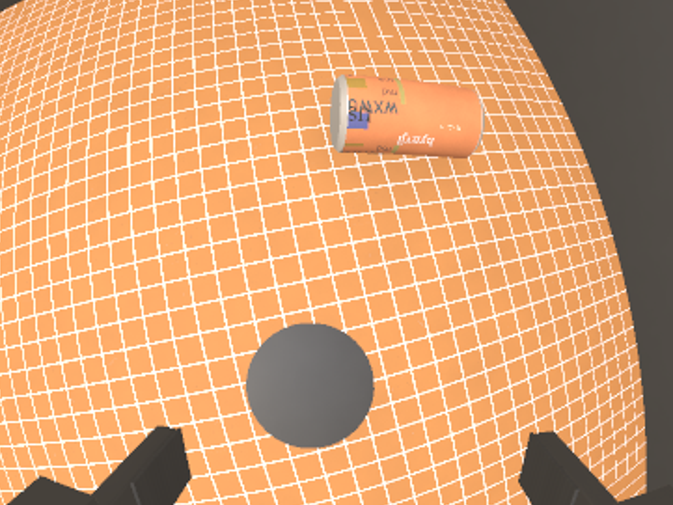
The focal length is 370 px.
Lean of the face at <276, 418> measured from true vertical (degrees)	90
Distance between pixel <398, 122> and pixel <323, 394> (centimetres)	22
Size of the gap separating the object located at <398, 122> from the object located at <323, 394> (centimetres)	14
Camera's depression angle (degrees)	75
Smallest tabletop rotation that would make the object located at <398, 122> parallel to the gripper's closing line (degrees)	5
